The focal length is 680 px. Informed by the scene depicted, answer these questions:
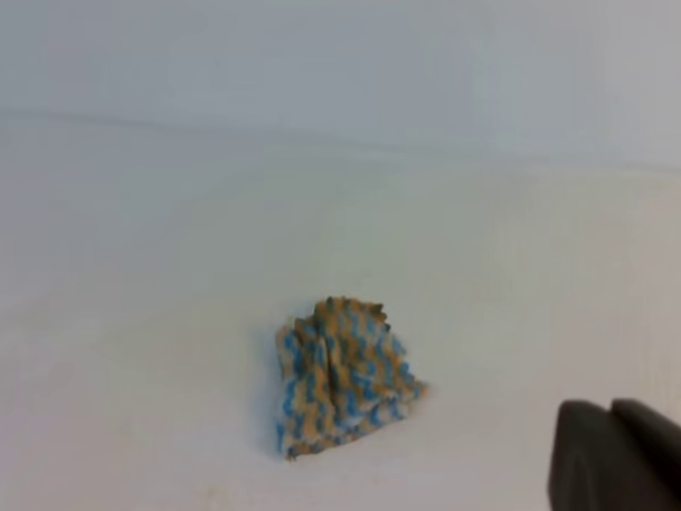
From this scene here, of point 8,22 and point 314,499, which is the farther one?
point 8,22

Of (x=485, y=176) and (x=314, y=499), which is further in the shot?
(x=485, y=176)

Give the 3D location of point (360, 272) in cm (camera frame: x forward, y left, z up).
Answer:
(55.7, -1.7, -1.4)

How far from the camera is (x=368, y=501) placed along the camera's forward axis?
0.412 metres

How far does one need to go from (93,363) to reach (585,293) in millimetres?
370

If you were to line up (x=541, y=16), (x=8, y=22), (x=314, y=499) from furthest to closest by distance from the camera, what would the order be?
1. (x=8, y=22)
2. (x=541, y=16)
3. (x=314, y=499)

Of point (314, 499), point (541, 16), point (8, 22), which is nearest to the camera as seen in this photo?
point (314, 499)

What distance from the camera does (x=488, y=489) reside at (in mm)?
412

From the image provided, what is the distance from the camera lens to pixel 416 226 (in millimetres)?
591

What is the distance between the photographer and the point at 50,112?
781 mm

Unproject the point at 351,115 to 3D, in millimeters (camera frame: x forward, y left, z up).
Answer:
(674, -11, 137)

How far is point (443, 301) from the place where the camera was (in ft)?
1.721

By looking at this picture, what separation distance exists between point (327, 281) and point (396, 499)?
7.65 inches

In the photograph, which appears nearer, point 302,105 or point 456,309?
point 456,309

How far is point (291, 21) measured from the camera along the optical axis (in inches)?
24.13

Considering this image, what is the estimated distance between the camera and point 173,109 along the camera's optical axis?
73.1 centimetres

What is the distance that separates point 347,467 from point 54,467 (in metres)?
0.192

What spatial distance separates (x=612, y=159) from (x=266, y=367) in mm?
364

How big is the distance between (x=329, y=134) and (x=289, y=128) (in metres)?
0.042

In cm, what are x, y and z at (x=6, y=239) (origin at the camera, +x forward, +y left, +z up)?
(61.0, 30.1, 1.4)

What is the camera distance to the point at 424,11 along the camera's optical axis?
0.572 meters

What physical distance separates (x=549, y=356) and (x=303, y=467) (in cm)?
18.7

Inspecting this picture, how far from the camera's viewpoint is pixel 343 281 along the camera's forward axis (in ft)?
1.809
